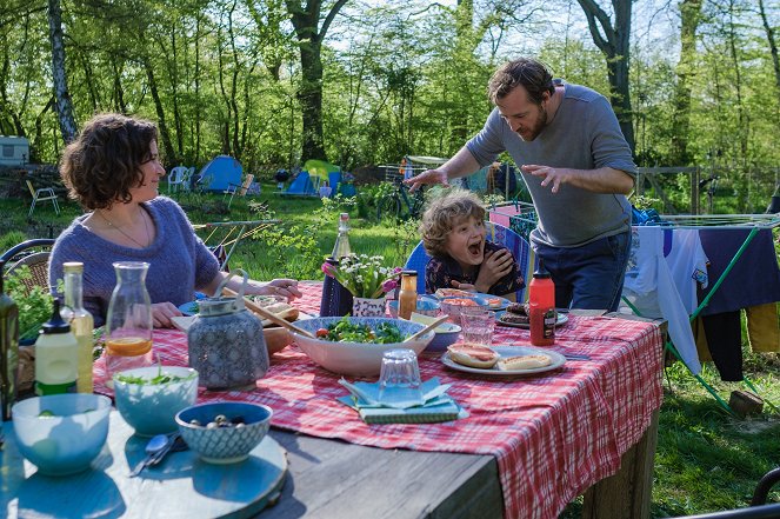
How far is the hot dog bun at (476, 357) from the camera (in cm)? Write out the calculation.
Endpoints: (447, 352), (498, 359)
True size ≈ 11.3 cm
Apparent size = sqrt((498 - 447)^2 + (359 - 352)^2) = 51 px
Focal length ≈ 780 px
Depth = focal length * true size / apparent size = 780 * 11.3 / 51 = 172.8 cm
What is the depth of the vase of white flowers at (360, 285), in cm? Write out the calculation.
Endpoints: (321, 269), (401, 269)
True size ≈ 20.5 cm
Apparent size = 401 - 321 = 80 px
Depth = focal length * true size / apparent size = 780 * 20.5 / 80 = 199.9 cm
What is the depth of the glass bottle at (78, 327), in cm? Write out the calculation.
Endpoints: (67, 262), (91, 392)
True size ≈ 23.3 cm
Apparent size = sqrt((91 - 67)^2 + (392 - 262)^2) = 132 px
Depth = focal length * true size / apparent size = 780 * 23.3 / 132 = 137.7 cm
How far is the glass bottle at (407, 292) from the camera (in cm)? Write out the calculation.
Endpoints: (408, 270), (407, 319)
True size ≈ 13.0 cm
Apparent size = sqrt((408 - 407)^2 + (319 - 270)^2) = 49 px
Depth = focal length * true size / apparent size = 780 * 13.0 / 49 = 206.9 cm
